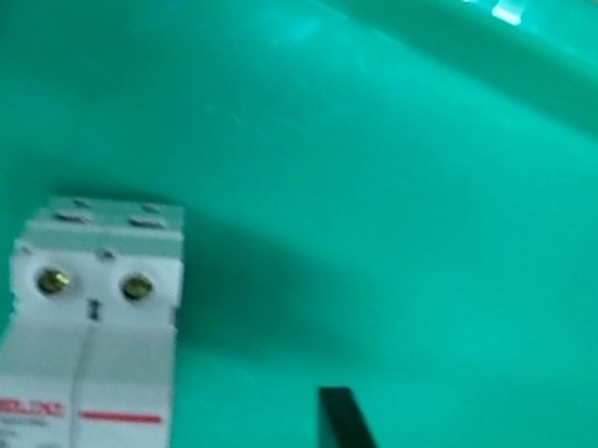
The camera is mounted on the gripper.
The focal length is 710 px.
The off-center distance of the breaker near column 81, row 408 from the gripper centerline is 0.011 metres to the left.
